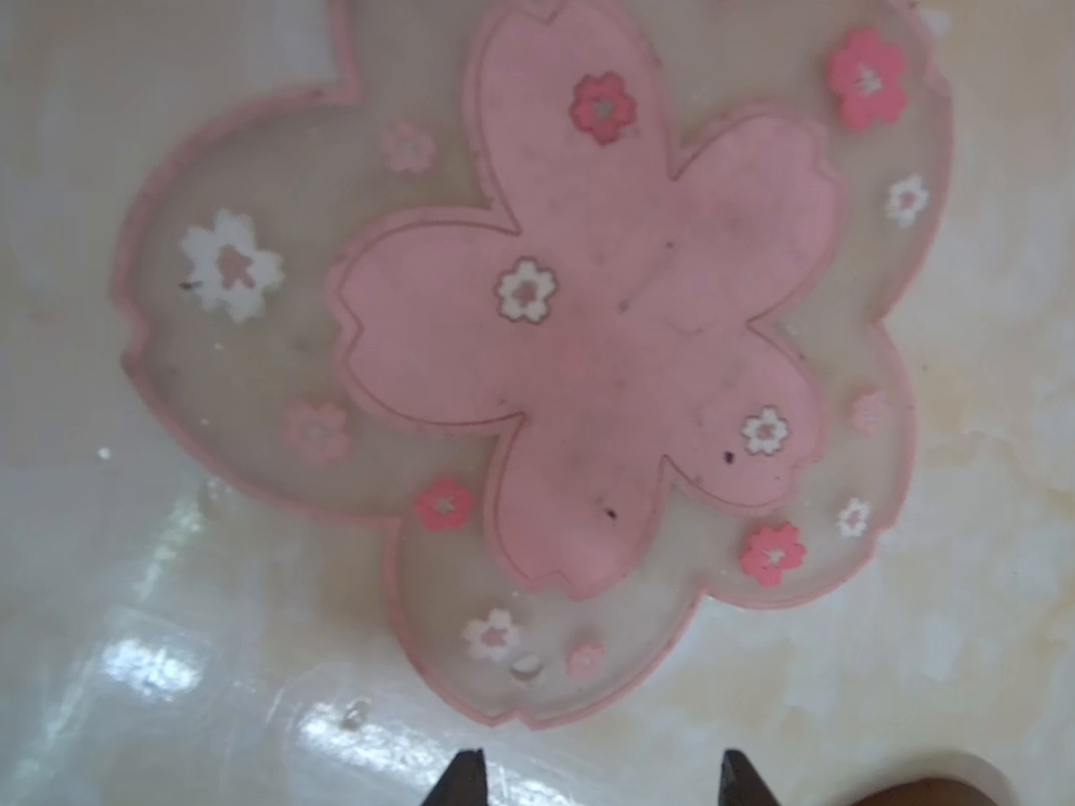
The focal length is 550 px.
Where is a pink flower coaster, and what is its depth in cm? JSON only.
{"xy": [582, 327], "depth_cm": 10.4}
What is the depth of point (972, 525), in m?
0.14
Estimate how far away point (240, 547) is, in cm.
9.6
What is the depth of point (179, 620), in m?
0.10
